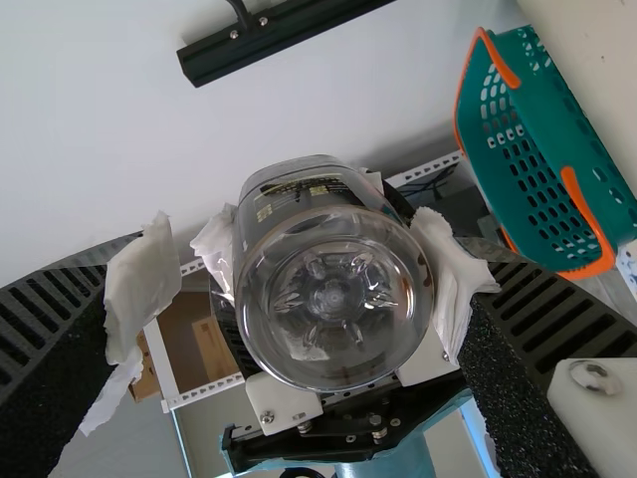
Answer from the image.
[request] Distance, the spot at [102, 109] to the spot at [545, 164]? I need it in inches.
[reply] 30.0
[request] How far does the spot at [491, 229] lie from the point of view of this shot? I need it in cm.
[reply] 112.0
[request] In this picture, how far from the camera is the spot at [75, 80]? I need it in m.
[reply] 0.536
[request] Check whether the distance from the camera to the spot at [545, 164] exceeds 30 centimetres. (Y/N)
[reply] Y
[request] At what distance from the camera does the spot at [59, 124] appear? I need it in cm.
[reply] 60.4
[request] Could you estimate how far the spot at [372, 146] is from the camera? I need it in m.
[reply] 1.101
